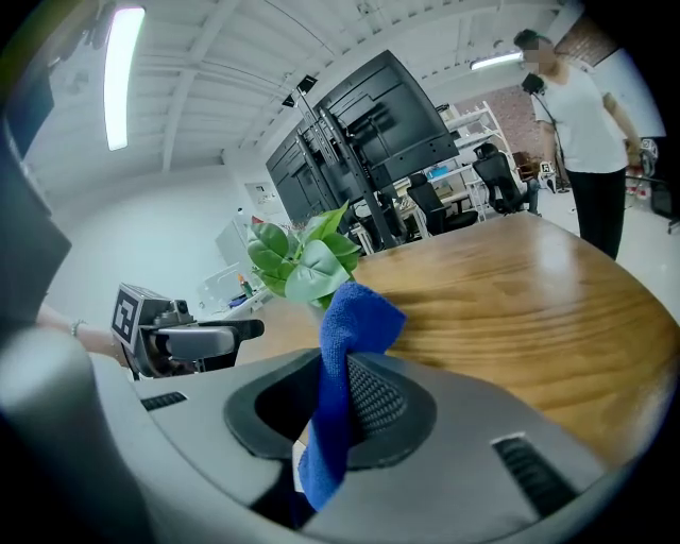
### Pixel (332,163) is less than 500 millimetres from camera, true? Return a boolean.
False

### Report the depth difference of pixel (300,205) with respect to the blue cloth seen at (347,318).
The range offset of pixel (300,205) beyond the blue cloth seen at (347,318) is 981 millimetres.

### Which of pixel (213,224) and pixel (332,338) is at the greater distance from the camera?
In this photo, of pixel (213,224) and pixel (332,338), the more distant one is pixel (213,224).

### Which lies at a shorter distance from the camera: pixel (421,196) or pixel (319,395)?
Of pixel (421,196) and pixel (319,395), the lower depth value goes to pixel (319,395).

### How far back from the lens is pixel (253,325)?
Pixel (253,325) has a depth from the camera of 205 millimetres.

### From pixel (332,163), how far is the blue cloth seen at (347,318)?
The distance of pixel (332,163) from the blue cloth seen at (347,318) is about 878 millimetres.

